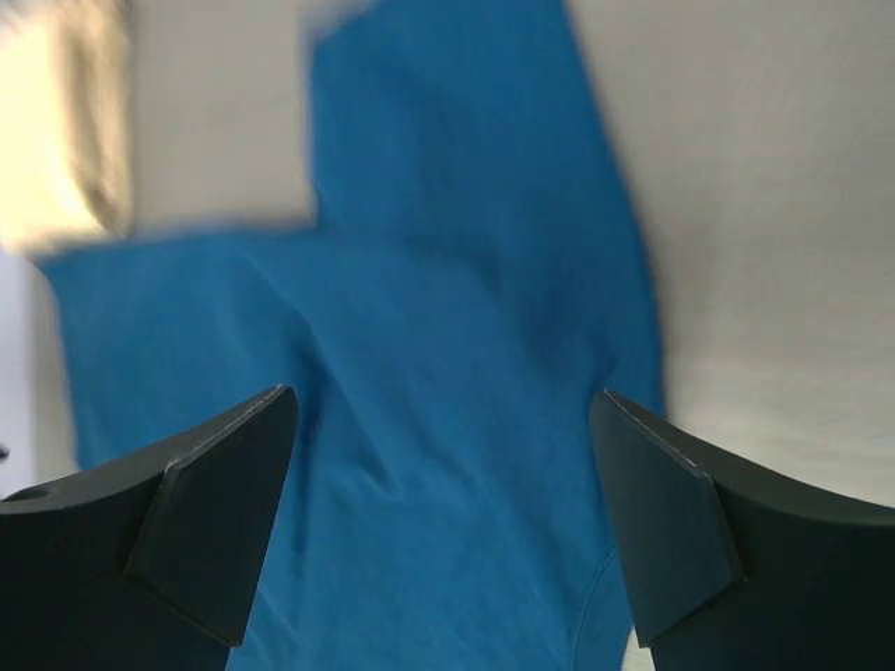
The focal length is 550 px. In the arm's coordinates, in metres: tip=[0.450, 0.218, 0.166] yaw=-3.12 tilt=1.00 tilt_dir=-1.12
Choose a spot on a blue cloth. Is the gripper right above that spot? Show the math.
Blue cloth: pixel (464, 294)
Spot straight below the gripper: (600, 371)
Error right in the image ≈ -0.075 m
Error up in the image ≈ 0.040 m
Image right, in the arm's axes = (cos(yaw), sin(yaw)) = (cos(-3.12), sin(-3.12)) = (-1.000, -0.022)
Image up, in the arm's axes = (-sin(yaw), cos(yaw)) = (0.022, -1.000)
Move = error right · image right + error up · image up = -0.075 · (-1.000, -0.022) + 0.040 · (0.022, -1.000) = (0.076, -0.038) m
Target = tip + move = (0.450, 0.218) + (0.076, -0.038) = (0.526, 0.180) m
Length of the move = √(0.076² + (-0.038)²) = 0.085 m
Lined up (within 0.02 m)? 0.085 ≥ 0.02, so no
